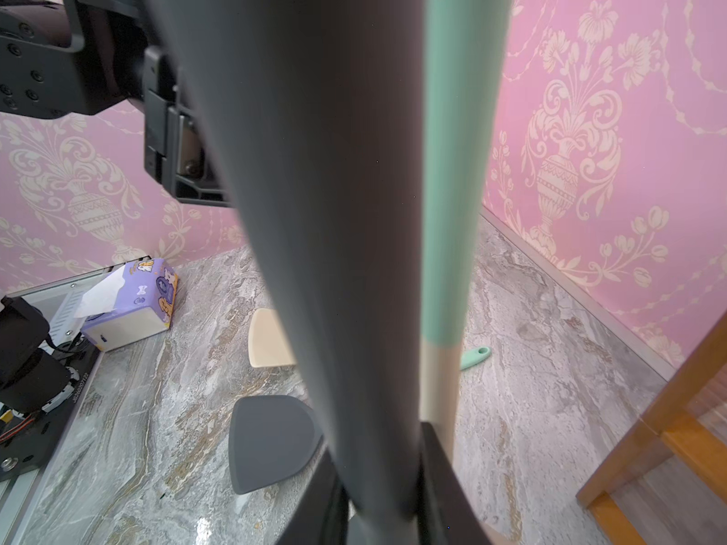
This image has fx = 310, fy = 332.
Find the distance between point (x=125, y=448) and the tissue box @ (x=136, y=306).
188mm

I want the depth gap: how far behind point (x=216, y=396) is the tissue box @ (x=136, y=306)?
66mm

Does point (x=228, y=324) or point (x=584, y=426) sit farther from the camera?
point (x=228, y=324)

Identify whichever of point (x=52, y=224) and point (x=146, y=435) lies farther from the camera.
point (x=52, y=224)

depth from camera for point (x=125, y=448)
390mm

what depth is point (x=37, y=415) at
428mm

How far is it from point (x=584, y=426) over to point (x=37, y=415)?
672mm

Please estimate how far point (x=146, y=435) lies from point (x=52, y=224).
479mm

